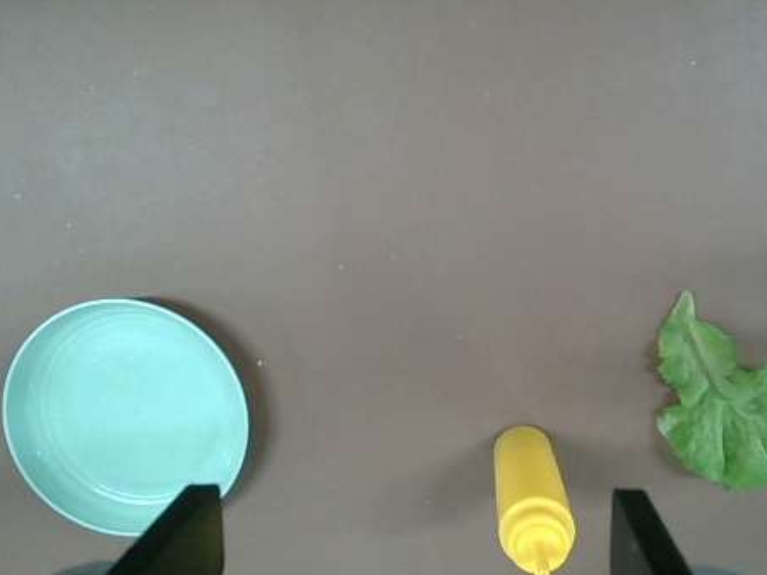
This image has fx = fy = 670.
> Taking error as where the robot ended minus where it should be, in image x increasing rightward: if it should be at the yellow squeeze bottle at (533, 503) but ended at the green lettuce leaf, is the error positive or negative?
Positive.
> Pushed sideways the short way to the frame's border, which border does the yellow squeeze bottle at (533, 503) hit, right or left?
Right.
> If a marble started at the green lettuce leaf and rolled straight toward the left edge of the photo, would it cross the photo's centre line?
Yes.
